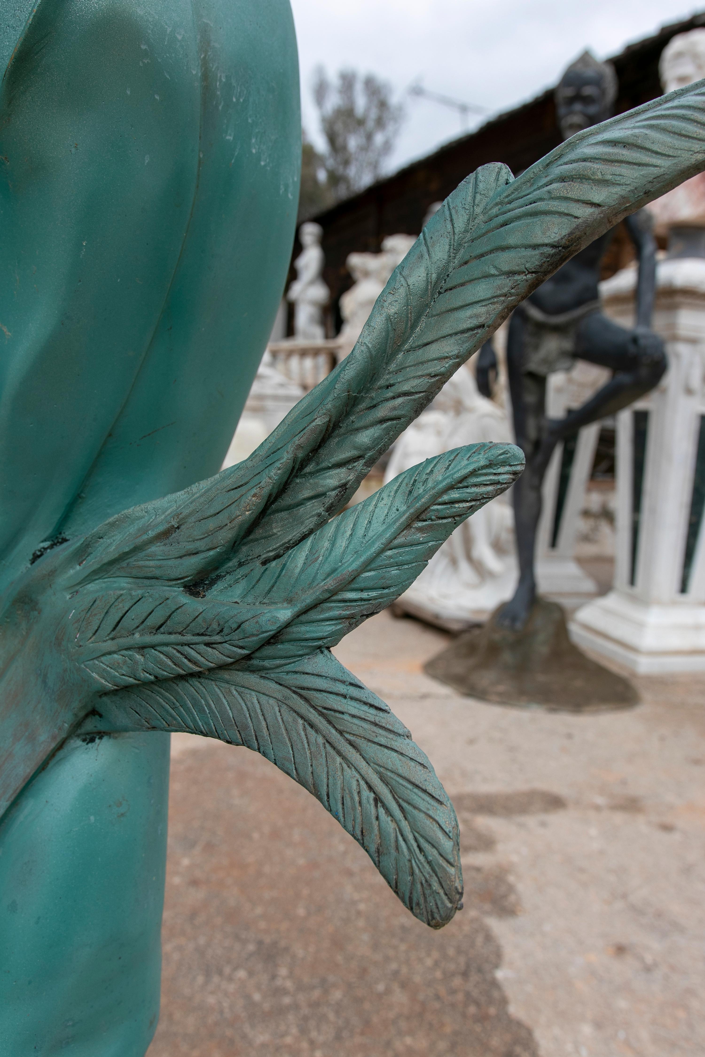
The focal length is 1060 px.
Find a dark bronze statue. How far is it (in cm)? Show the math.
Location: (571, 335)
Edge pixels: (520, 627), (613, 69)
Apparent size = sqrt((613 - 520)^2 + (627 - 69)^2) = 566 px
True size ≈ 165.0 cm
Depth = focal length * true size / apparent size = 1060 * 165.0 / 566 = 309.0 cm
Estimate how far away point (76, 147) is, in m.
1.25
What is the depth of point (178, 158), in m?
1.28
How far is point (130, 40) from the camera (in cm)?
124.7
